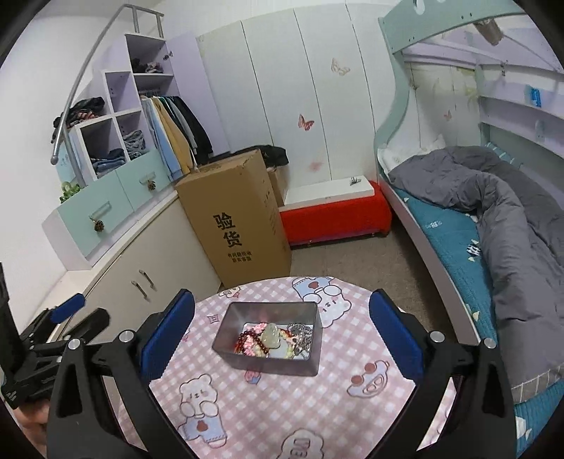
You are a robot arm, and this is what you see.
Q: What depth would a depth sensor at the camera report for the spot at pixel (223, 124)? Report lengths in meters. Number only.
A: 1.52
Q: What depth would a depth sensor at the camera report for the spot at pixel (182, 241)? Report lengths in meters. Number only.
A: 1.12
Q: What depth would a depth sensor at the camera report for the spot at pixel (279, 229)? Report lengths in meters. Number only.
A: 1.36
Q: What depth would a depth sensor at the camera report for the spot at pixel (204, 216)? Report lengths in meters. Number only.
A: 1.14
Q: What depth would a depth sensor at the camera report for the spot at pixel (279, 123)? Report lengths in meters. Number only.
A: 1.49
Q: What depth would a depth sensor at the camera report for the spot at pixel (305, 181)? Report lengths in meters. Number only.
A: 1.72
